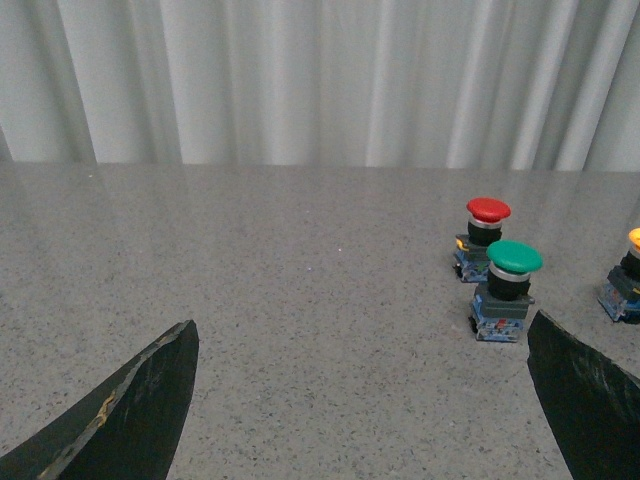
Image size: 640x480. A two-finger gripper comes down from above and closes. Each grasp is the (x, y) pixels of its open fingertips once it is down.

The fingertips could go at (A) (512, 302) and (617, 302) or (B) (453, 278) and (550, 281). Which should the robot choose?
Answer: B

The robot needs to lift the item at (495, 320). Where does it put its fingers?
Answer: [[466, 275], [549, 298]]

